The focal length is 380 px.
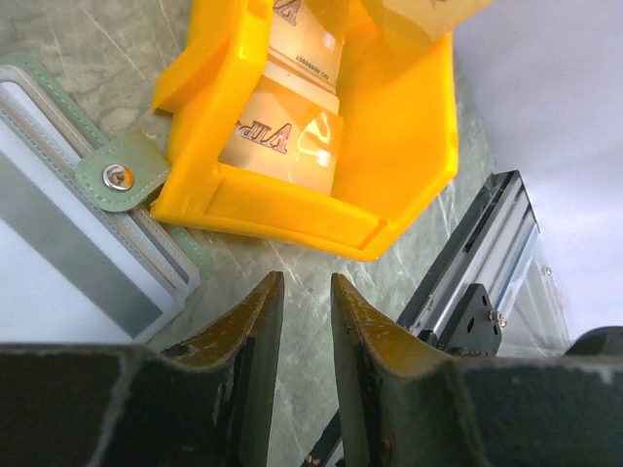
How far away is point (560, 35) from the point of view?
14.26 inches

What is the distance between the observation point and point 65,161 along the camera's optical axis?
0.119 metres

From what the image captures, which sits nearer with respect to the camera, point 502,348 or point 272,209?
point 272,209

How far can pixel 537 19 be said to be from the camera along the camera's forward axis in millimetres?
365

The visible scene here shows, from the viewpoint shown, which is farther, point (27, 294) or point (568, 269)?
point (568, 269)

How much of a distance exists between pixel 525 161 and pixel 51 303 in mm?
489

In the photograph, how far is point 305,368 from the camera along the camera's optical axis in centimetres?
20.8

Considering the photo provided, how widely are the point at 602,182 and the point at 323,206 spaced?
16.02 inches

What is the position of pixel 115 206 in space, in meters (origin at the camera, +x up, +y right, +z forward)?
(0.010, -0.065, 0.126)

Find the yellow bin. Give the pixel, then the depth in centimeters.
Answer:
(293, 208), 15.9 centimeters

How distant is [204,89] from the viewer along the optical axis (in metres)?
0.137

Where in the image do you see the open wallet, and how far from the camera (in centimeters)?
[79, 234], 11.8 centimeters

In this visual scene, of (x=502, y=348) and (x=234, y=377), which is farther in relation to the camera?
(x=502, y=348)

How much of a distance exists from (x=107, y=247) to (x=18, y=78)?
0.191 feet

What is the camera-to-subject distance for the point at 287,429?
7.73 inches

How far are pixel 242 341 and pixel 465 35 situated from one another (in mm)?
439

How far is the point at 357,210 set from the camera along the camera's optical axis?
0.180 meters

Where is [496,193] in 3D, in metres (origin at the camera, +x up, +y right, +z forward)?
(0.049, 0.212, 0.432)

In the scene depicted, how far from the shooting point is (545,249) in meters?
0.497
